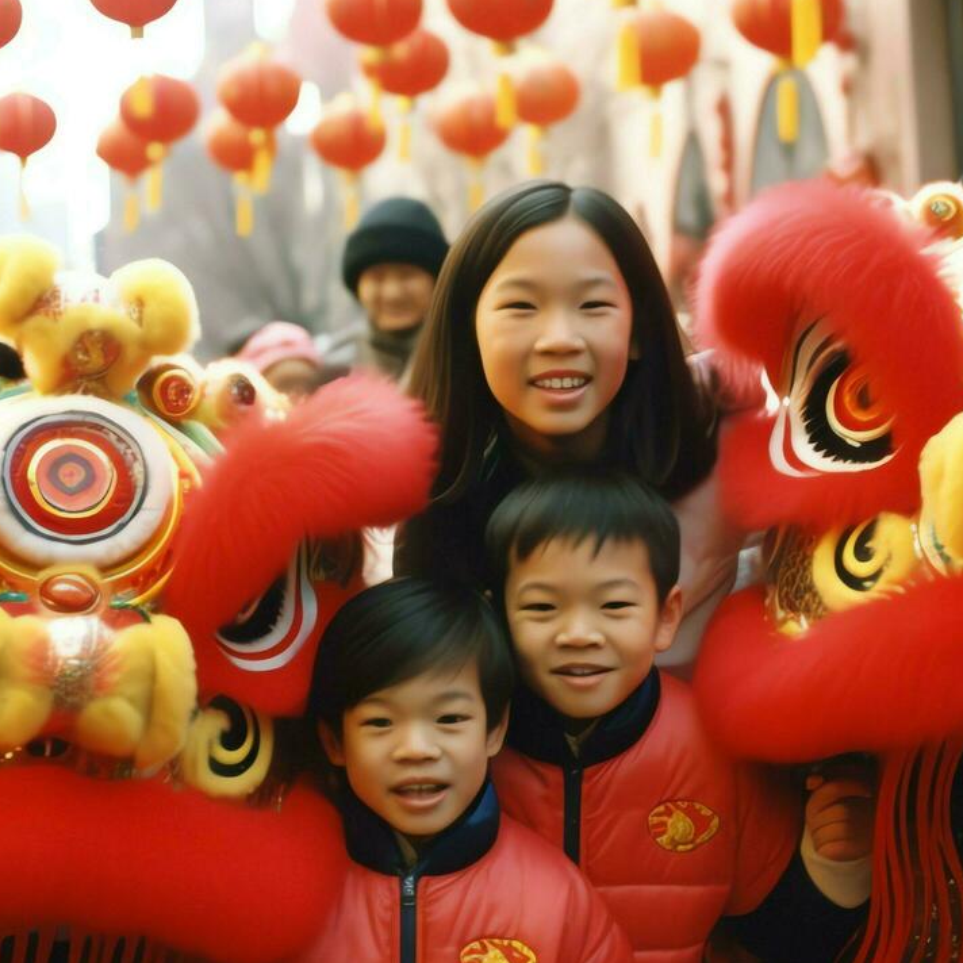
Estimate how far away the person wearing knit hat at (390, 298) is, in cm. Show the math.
Edges: (414, 198), (356, 365)
Real size ≈ 38.6 cm
Size in pixels = √((414 − 356)² + (365 − 198)²) = 177 px
Focal length ≈ 1990 px
Depth = focal length × real size ÷ size in pixels = 1990 × 38.6 ÷ 177 = 434.0 cm
